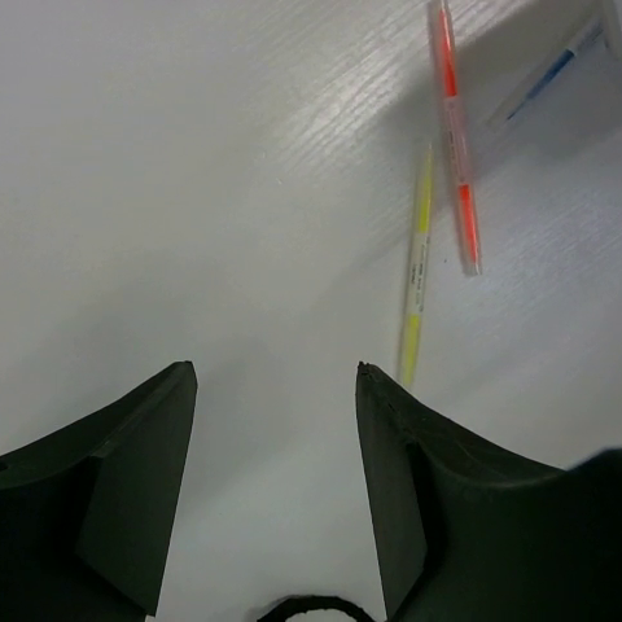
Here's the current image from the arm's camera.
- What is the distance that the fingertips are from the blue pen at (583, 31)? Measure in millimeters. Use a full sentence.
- Measured from the fingertips, the blue pen at (583, 31) is 274 mm away.
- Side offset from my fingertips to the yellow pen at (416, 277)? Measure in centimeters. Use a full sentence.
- The lateral shift required before the jaws line up with the yellow pen at (416, 277) is 8.1 cm right.
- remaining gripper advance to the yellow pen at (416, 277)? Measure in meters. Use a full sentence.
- The forward offset of the yellow pen at (416, 277) from the gripper's fingertips along the gripper's pointing direction is 0.127 m.
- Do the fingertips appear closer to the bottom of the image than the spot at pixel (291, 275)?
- Yes.
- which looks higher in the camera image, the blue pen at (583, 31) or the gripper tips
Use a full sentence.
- In the camera image, the blue pen at (583, 31) appears higher than the gripper tips.
